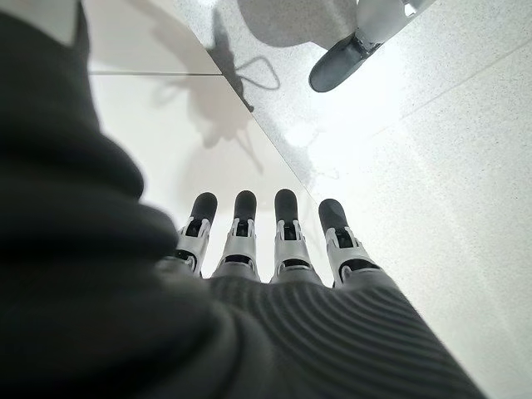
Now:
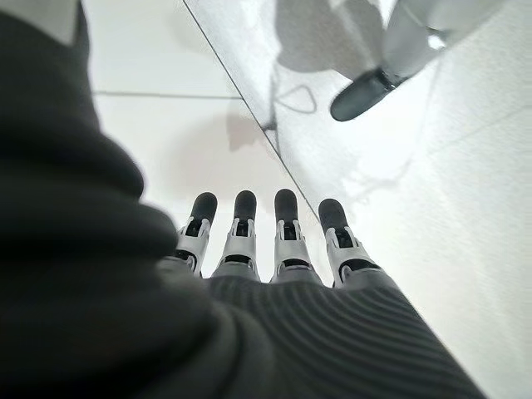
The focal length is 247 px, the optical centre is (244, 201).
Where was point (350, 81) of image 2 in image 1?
[326, 50]
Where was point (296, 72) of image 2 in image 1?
[273, 44]
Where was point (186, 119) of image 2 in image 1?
[176, 98]
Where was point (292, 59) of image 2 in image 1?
[268, 31]
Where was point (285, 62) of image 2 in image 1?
[261, 34]
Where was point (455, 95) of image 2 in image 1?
[424, 58]
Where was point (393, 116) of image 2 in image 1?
[369, 83]
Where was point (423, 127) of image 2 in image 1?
[396, 92]
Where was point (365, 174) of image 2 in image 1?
[345, 142]
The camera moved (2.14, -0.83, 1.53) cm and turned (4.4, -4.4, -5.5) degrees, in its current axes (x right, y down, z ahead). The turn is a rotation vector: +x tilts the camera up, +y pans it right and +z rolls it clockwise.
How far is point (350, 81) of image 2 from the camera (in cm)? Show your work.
Same point in image 1: (326, 50)
Lens distortion: small
Without the rotation = (326, 50) rotated by (-4.4, 4.4, 5.5) degrees = (357, 80)
Parallax in x = 357 − 350 = 7 px, too small to triangulate
Depth by eye ≈ 48.1 cm
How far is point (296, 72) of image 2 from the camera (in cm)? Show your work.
Same point in image 1: (273, 44)
Lens distortion: small
Without the rotation = (273, 44) rotated by (-4.4, 4.4, 5.5) degrees = (304, 72)
Parallax in x = 304 − 296 = 8 px, too small to triangulate
Depth by eye ≈ 50.4 cm
